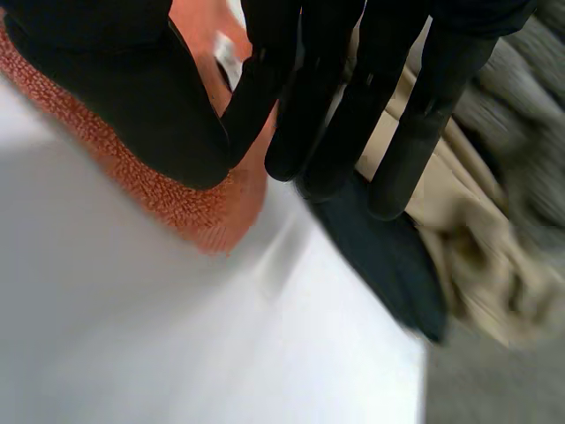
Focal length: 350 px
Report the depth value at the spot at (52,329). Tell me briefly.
The spot at (52,329) sits 0.10 m from the camera.
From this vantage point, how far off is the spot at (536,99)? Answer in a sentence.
The distance from the camera to the spot at (536,99) comes out to 0.18 m.
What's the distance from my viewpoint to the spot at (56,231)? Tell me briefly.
The depth of the spot at (56,231) is 0.11 m.
